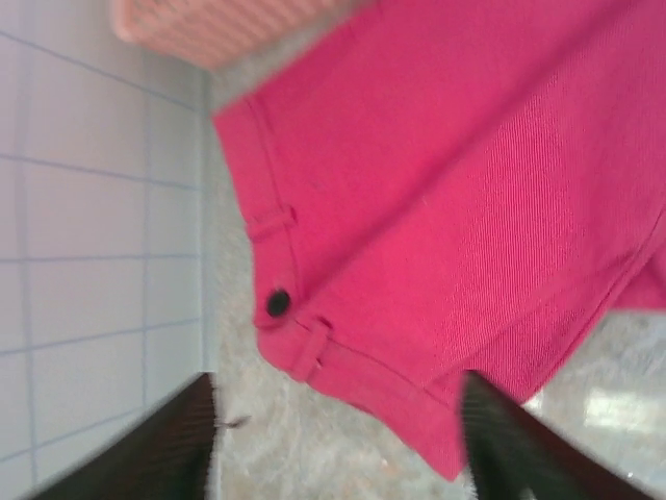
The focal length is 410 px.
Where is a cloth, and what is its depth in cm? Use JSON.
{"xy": [450, 172], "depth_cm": 24.6}
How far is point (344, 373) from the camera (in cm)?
27.0
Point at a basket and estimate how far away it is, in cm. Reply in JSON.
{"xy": [206, 33], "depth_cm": 30.7}
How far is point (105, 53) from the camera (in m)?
0.34
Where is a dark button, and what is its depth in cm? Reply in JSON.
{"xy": [278, 302], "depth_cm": 30.8}
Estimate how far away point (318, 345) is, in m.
0.27
